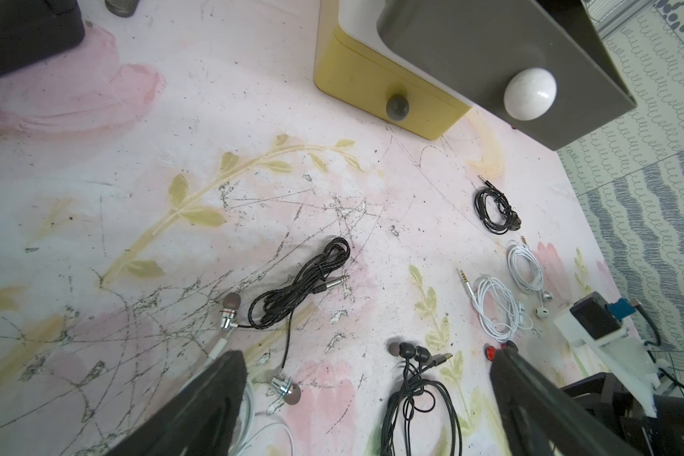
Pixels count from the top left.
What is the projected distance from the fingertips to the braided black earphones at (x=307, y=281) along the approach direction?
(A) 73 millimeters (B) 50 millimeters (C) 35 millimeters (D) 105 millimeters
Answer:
(D)
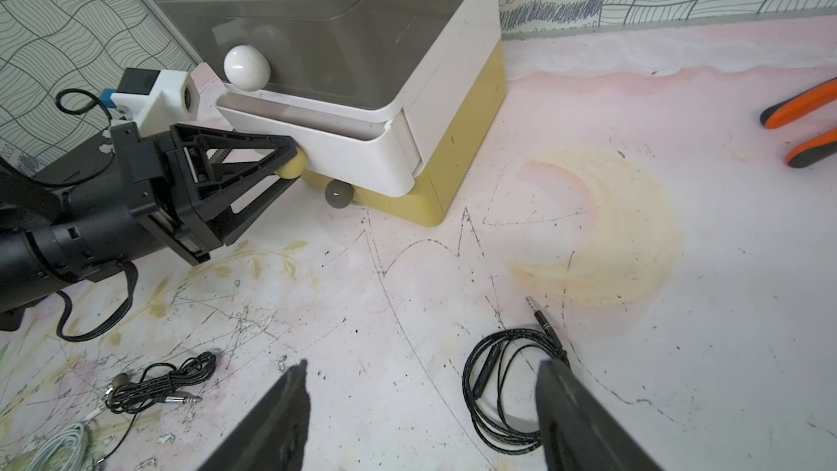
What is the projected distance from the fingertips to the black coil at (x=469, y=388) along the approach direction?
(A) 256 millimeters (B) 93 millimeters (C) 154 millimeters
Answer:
(B)
